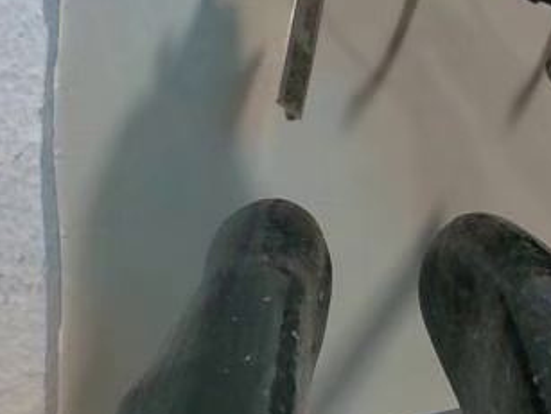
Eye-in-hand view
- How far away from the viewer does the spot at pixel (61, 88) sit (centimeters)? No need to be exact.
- ~19 cm
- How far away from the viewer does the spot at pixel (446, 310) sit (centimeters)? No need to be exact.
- ~9 cm
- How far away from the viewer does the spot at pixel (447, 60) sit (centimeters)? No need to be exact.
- ~24 cm
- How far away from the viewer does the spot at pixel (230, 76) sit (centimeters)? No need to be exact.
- ~21 cm
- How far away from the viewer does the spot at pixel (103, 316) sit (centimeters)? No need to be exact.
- ~21 cm
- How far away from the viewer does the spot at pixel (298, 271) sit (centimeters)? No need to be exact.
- ~8 cm
